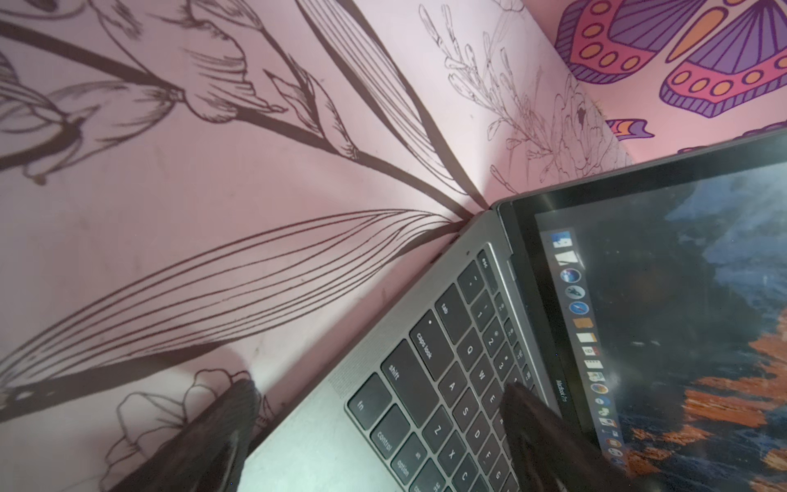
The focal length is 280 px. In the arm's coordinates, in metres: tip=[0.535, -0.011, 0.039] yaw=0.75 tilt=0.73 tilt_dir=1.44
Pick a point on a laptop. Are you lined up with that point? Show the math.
Laptop: pixel (315, 443)
Going straight down, the gripper lands at: (355, 375)
Offset right in the picture ~ -0.016 m
Offset up in the picture ~ -0.020 m
Picture right, in the arm's axes = (cos(yaw), sin(yaw)) = (cos(0.75), sin(0.75)) = (0.732, 0.682)
Picture up, in the arm's axes = (-sin(yaw), cos(yaw)) = (-0.682, 0.732)
Move = offset right * picture right + offset up * picture up = -0.016 * (0.732, 0.682) + (-0.020) * (-0.682, 0.732) = (0.002, -0.026) m
New position = tip + move = (0.535, -0.011) + (0.002, -0.026) = (0.537, -0.037) m
Length of the move = sqrt(0.002**2 + (-0.026)**2) = 0.026 m
Lined up (within 0.02 m)? 0.026 >= 0.02, so no
